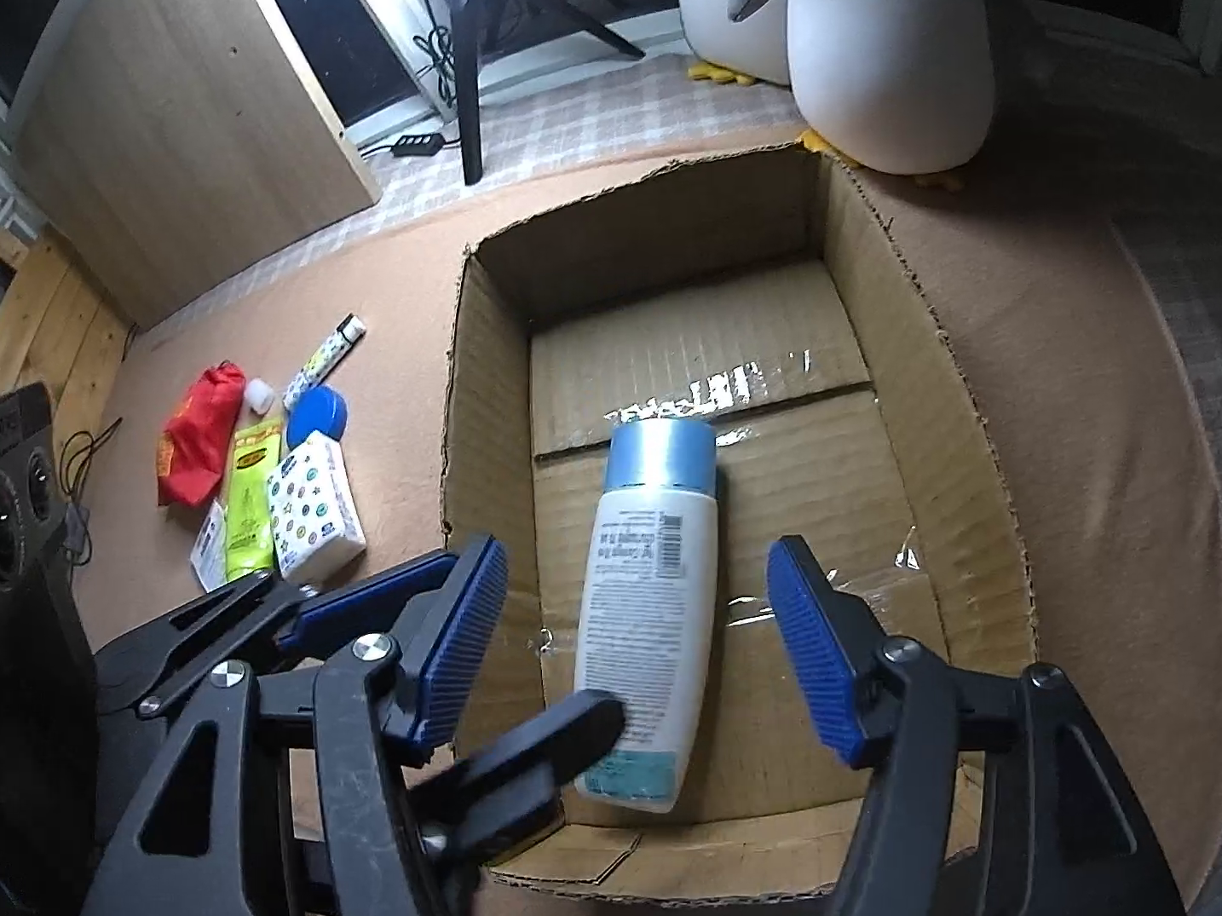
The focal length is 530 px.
Prompt: If the red pouch stays put, which way does the light blue cap @ x=661, y=456 go to reach it, right or left? Format: JSON
Response: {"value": "left"}

Prompt: If someone dragged the light blue cap @ x=661, y=456 to the red pouch, would that drag bring the object closer to the camera or farther from it? Format: JSON
Response: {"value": "farther"}

